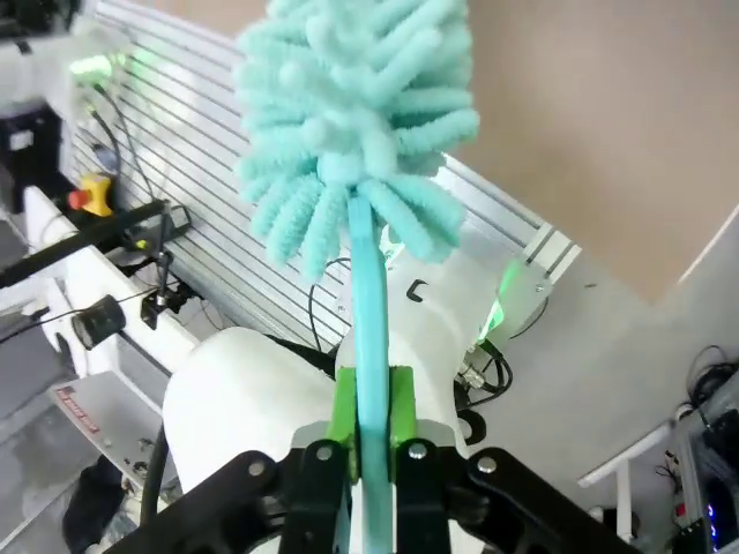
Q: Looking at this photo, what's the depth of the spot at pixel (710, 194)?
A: ~270 millimeters
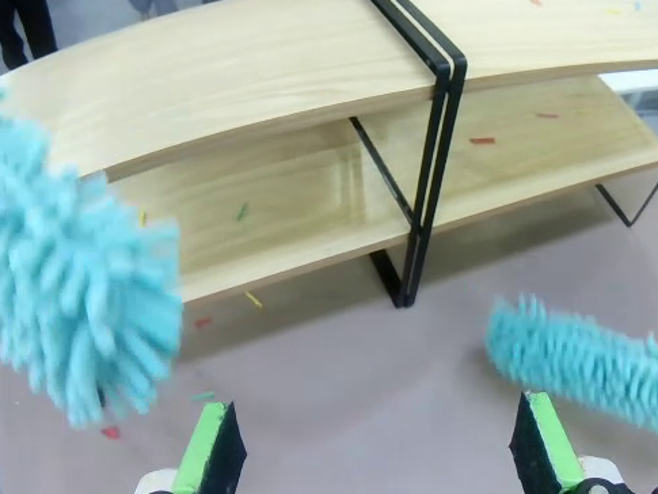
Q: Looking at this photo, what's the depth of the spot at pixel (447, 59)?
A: ~335 millimeters
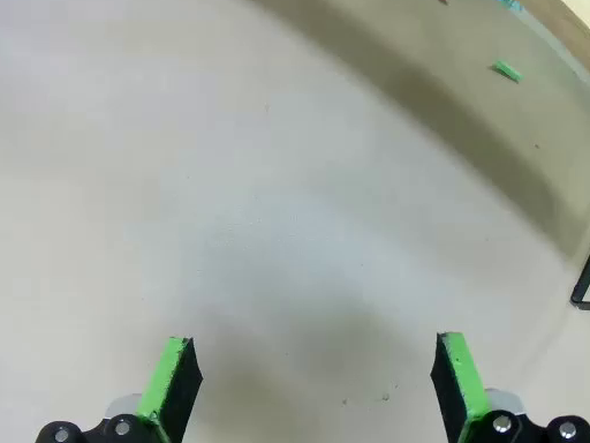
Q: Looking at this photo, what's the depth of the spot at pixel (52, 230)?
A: ~232 millimeters
